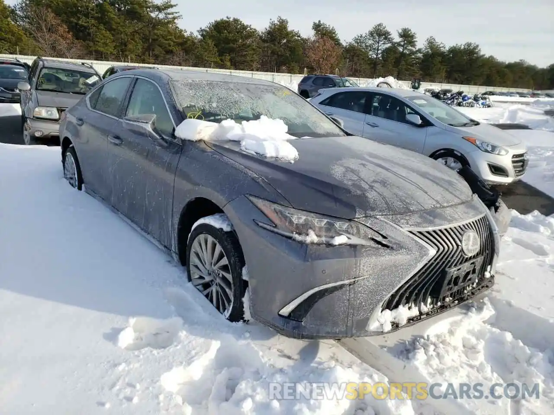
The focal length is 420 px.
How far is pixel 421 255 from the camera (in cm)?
224

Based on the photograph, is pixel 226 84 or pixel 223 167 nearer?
pixel 223 167

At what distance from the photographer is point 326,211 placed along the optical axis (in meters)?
2.29

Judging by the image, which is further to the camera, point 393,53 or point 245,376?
point 393,53

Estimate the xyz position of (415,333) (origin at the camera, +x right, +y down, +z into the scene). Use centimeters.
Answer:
(87, 80, 265)

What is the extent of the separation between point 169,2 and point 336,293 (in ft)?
168

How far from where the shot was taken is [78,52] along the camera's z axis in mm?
37656

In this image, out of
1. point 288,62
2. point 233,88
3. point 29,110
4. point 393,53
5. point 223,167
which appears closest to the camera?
point 223,167

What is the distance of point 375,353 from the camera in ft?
8.16

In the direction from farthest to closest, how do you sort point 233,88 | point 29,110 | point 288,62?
point 288,62
point 29,110
point 233,88

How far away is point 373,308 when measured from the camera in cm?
220

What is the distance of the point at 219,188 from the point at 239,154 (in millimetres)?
314

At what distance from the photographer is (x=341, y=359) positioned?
7.91ft

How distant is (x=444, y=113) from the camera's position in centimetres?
754

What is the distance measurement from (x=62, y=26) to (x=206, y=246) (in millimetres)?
43024

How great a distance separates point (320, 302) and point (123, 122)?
2530mm

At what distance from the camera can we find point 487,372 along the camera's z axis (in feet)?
7.80

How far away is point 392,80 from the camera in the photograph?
35.6 m

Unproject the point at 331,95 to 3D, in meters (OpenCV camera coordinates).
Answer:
(1.11, -2.28, 8.55)

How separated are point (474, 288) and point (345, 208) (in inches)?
41.5

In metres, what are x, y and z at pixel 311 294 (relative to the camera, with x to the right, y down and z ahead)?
(0.18, 0.45, 2.18)

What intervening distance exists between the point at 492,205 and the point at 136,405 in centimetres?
291

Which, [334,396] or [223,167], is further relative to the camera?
[223,167]
